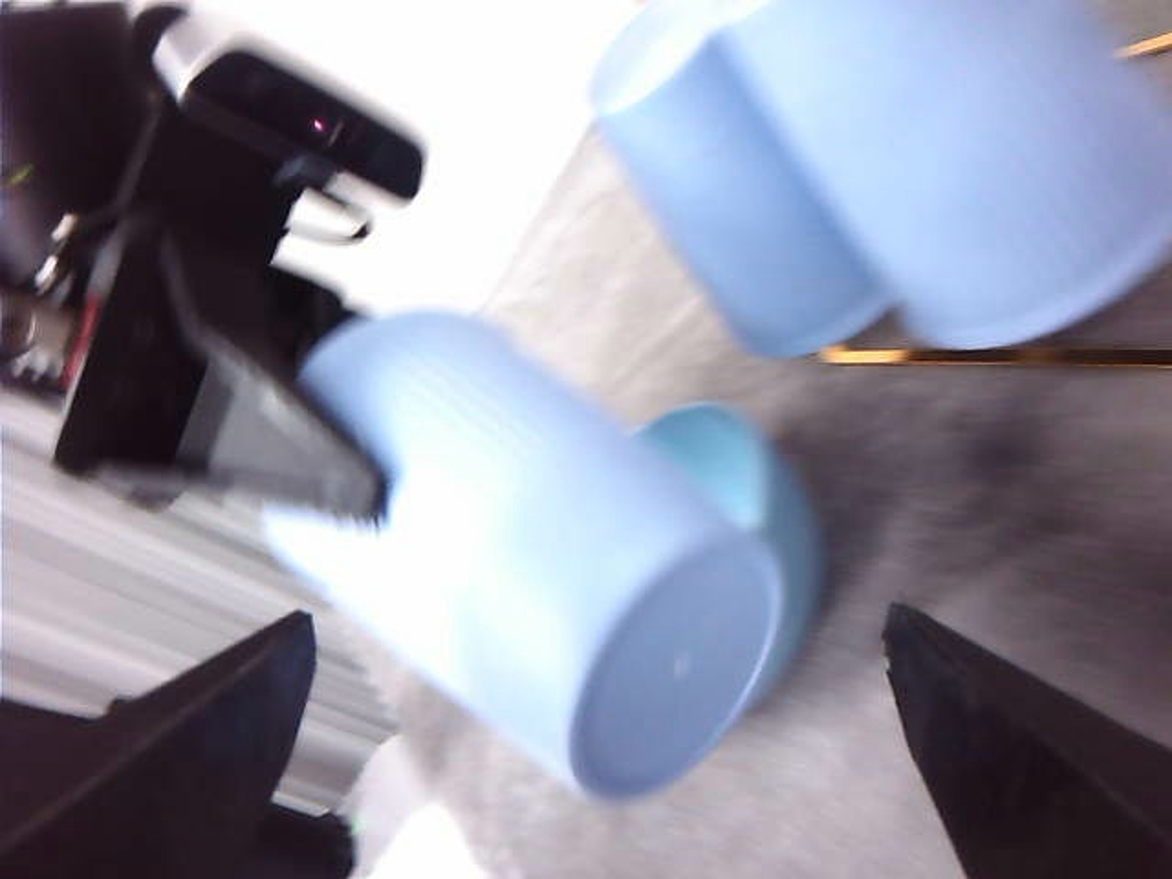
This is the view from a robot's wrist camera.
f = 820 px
### Let me know whether the cup at 546,568 exceeds 32 mm in width.
yes

### The cup at 546,568 is how far from the camera? Answer in a sentence.
The cup at 546,568 lies at roughly 143 mm from the camera.

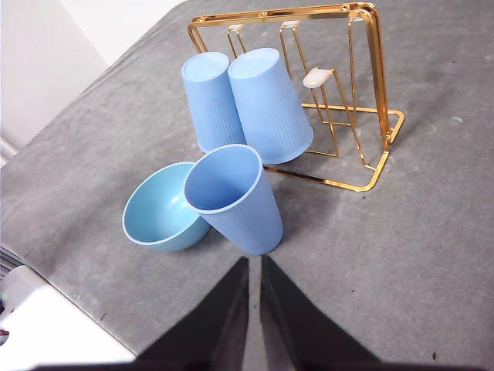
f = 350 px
### The cup at 227,187 is how far from the camera? Answer in a sentence.
The cup at 227,187 lies at roughly 377 mm from the camera.

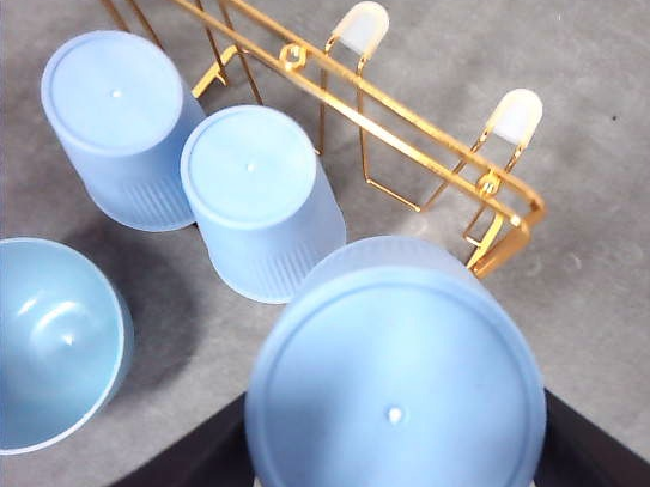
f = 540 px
### The cup at 122,111 is how far from the camera? Answer in a sentence.
The cup at 122,111 lies at roughly 229 mm from the camera.

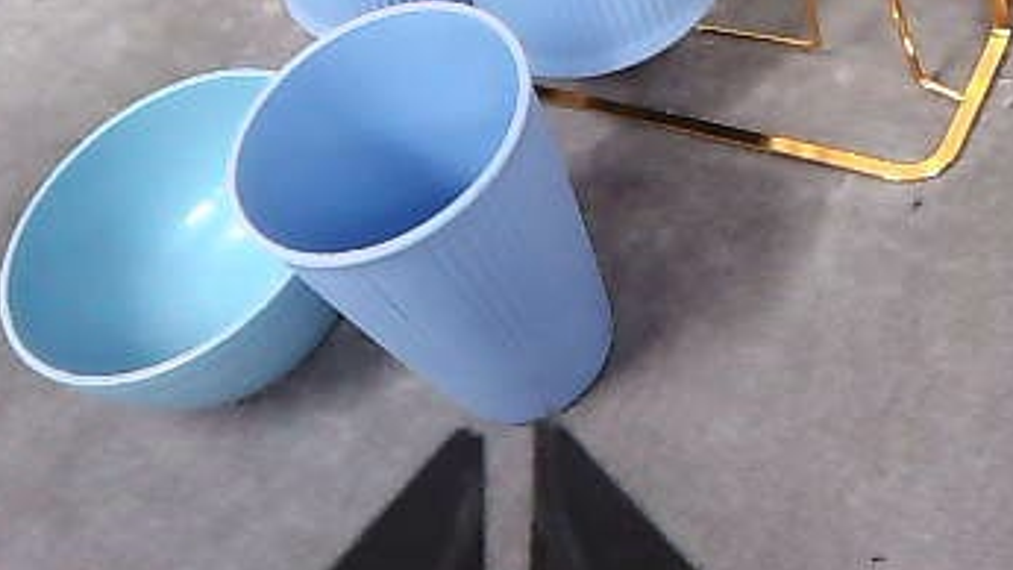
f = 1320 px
### The cup at 397,166 is how far from the camera? Answer in a sentence.
The cup at 397,166 lies at roughly 377 mm from the camera.

